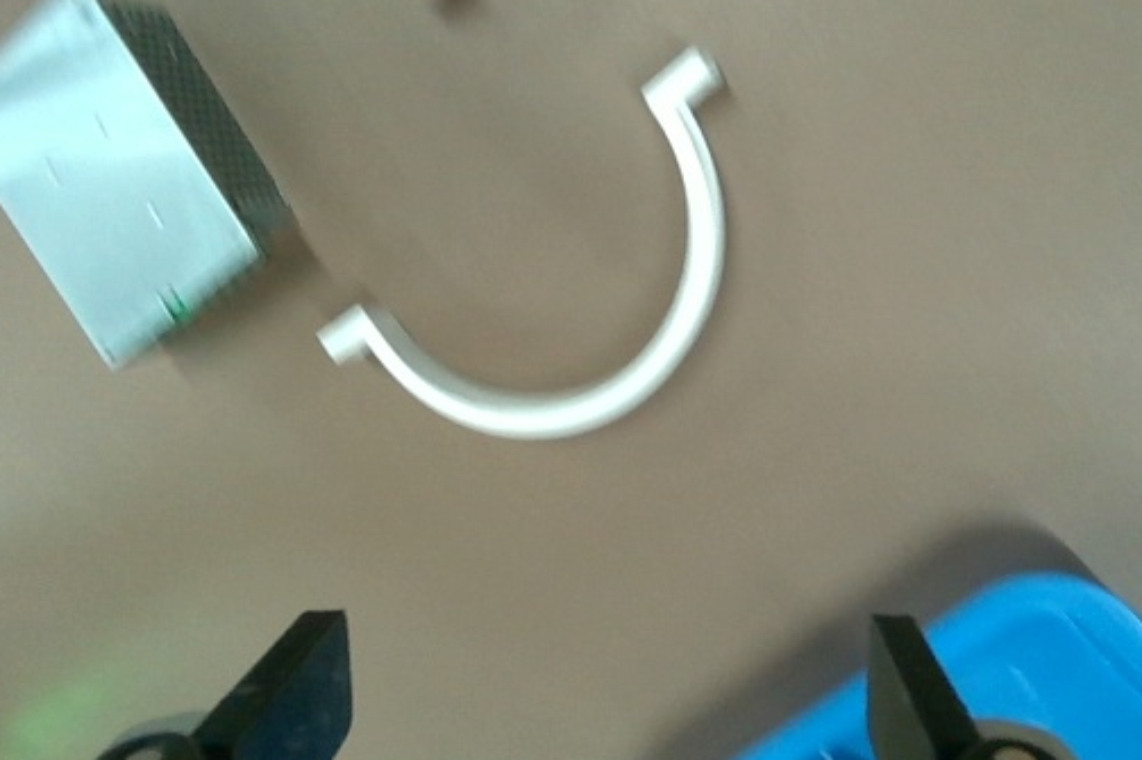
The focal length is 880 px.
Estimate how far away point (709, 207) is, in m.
0.32
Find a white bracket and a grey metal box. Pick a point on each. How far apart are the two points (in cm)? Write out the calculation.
White bracket: at (366, 330), depth ≈ 36.4 cm
Grey metal box: at (94, 121), depth ≈ 35.9 cm
Gap in the image plane ≈ 14.1 cm
Depth gap = 36.4 - 35.9 = 0.5 cm
Distance = sqrt(gap in the image plane^2 + depth gap^2) = sqrt(14.1^2 + 0.5^2) = 14.1 cm
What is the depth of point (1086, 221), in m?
0.32
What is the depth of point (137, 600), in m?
0.45
